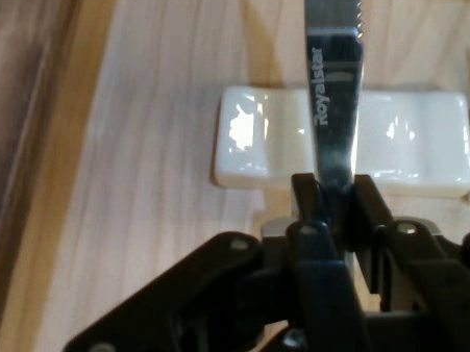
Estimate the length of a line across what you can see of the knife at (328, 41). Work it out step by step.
Real size ≈ 1.3 cm
Edge pixels: (307, 42), (360, 40)
Apparent size = sqrt((360 - 307)^2 + (42 - 40)^2) = 53 px
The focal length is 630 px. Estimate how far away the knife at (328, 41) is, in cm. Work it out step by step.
Depth = focal length * real size / apparent size = 630 * 1.3 / 53 = 15.5 cm
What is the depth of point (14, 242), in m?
0.184
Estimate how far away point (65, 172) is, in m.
0.292
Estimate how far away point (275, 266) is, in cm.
13.4
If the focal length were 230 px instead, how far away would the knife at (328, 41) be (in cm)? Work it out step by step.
Depth = focal length * real size / apparent size = 230 * 1.3 / 53 = 5.6 cm
